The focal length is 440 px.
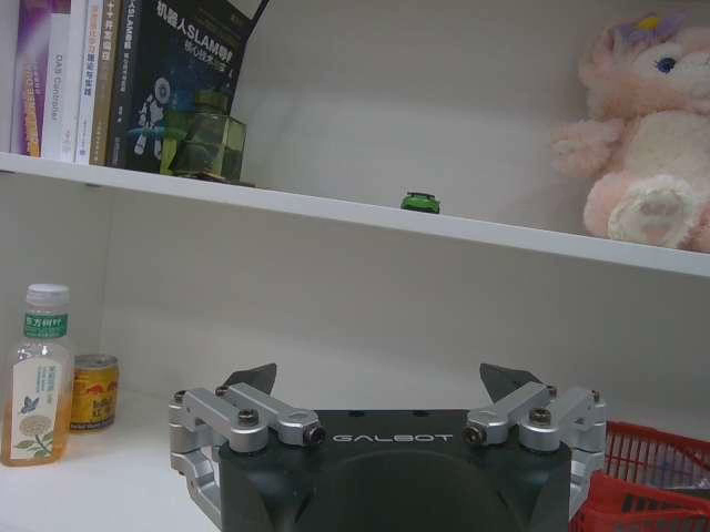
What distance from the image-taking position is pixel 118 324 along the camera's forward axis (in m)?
0.711

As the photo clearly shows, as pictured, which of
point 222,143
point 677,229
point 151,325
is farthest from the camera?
point 151,325

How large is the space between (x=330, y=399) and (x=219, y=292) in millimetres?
238

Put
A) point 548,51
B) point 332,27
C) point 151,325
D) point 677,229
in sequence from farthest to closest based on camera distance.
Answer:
point 151,325 → point 332,27 → point 548,51 → point 677,229

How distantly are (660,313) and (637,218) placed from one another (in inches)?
11.10

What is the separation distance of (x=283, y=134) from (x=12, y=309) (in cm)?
42.6

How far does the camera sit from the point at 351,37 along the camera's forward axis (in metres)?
0.615

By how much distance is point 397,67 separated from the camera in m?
0.607

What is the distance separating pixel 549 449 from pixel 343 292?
1.729 feet

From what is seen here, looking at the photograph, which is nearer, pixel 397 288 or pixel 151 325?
pixel 397 288

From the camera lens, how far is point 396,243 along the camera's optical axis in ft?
2.058

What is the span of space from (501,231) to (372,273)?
0.934ft

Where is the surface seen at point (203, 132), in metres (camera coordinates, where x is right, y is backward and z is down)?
(-0.187, -0.532, -0.171)

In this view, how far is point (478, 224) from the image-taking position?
37.6 cm

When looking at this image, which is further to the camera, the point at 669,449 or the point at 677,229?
the point at 669,449

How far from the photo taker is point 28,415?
1.571 ft

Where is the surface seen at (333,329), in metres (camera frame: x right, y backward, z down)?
(-0.034, -0.651, 0.086)

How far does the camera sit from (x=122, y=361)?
71.5 centimetres

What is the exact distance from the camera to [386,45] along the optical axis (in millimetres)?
608

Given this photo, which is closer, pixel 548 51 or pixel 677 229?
pixel 677 229

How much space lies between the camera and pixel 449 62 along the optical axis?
0.595m

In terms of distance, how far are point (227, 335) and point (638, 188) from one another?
1.857ft

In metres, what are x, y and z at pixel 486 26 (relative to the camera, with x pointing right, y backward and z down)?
(0.175, -0.583, -0.332)
